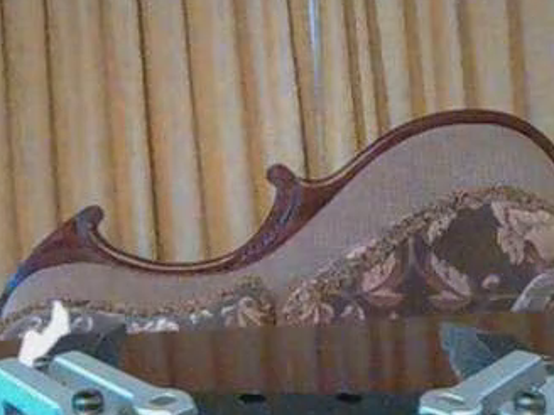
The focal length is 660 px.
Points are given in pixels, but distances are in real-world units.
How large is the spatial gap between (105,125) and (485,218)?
1.438 m

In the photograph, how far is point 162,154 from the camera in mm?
2419

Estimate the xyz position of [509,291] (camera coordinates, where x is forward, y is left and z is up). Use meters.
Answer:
(1.540, -0.532, -0.191)

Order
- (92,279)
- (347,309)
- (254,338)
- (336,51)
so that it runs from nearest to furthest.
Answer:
(254,338) → (347,309) → (92,279) → (336,51)

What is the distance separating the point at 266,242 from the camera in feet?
6.217

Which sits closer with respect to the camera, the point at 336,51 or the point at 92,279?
the point at 92,279

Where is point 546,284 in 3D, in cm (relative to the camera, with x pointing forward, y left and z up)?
(137.3, -54.9, -15.6)

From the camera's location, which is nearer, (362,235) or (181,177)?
(362,235)

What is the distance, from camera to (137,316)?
1664mm

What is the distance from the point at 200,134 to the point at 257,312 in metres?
0.940

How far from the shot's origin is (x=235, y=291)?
5.582 feet

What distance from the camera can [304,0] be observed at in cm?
235.1

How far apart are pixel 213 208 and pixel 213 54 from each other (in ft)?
1.840

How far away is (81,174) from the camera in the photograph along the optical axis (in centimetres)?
243.8

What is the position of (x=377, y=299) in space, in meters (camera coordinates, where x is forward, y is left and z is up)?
(1.589, -0.238, -0.217)

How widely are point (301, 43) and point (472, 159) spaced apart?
0.849 meters

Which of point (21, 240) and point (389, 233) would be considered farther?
point (21, 240)

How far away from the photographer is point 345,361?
57.0 centimetres

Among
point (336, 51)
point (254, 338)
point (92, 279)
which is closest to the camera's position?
point (254, 338)

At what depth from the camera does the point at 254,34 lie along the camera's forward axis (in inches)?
93.26

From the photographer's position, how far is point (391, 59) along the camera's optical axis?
2379mm

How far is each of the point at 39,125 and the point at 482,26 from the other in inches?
65.29

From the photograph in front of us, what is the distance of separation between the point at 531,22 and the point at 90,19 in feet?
5.216
